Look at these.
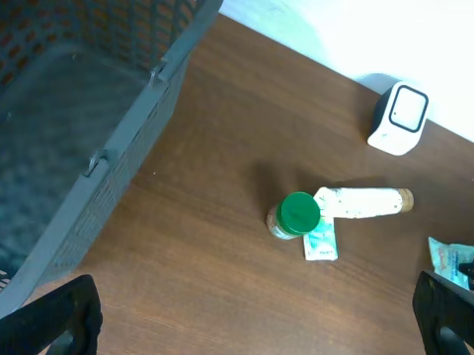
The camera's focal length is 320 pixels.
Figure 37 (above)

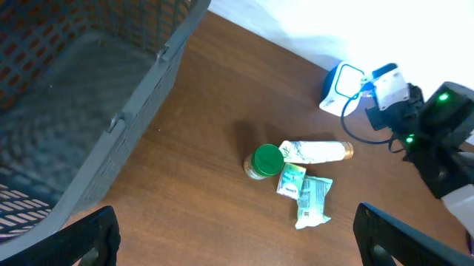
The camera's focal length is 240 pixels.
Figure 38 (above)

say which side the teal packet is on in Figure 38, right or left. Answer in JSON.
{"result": "right"}

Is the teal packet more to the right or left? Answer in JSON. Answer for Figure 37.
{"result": "right"}

